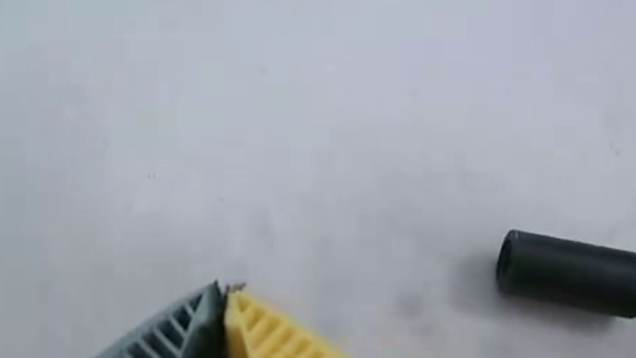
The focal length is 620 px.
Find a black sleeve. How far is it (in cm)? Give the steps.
Location: (573, 270)
Edges: (569, 305), (581, 243)
Apparent span = sqrt((581 - 569)**2 + (305 - 243)**2) = 63 px
Real span ~ 1.7 cm
Distance = focal length * real span / apparent span = 620 * 1.7 / 63 = 16.7 cm
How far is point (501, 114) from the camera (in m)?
0.21
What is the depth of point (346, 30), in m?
0.23
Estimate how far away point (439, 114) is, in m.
0.21
